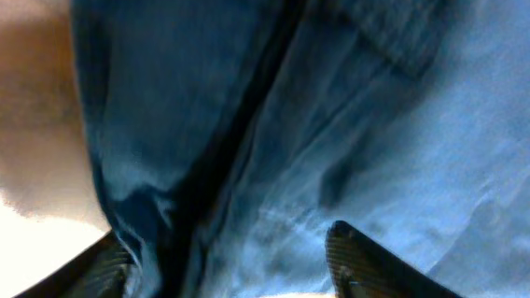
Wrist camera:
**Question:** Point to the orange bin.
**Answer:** I can't find the orange bin in this picture.

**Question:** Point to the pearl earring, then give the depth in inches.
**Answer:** I can't find the pearl earring in this picture.

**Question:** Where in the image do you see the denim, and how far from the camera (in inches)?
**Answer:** (x=231, y=149), 3.4 inches

